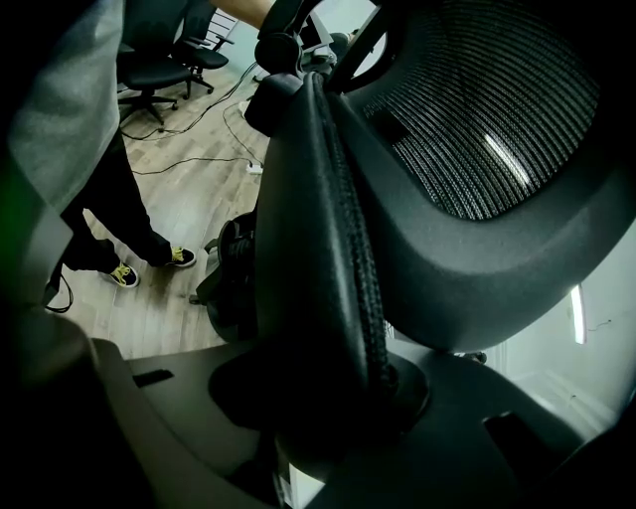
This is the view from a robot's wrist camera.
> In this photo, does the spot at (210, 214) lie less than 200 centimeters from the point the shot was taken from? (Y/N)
Y
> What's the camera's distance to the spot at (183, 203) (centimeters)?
The spot at (183, 203) sits about 77.8 centimeters away.
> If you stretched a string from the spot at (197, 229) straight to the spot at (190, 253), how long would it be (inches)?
approx 7.1 inches
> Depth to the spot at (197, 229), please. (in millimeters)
Maybe 826 millimeters.
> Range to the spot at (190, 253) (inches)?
About 29.4 inches from the camera.
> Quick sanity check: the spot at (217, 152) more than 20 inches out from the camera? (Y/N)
Y
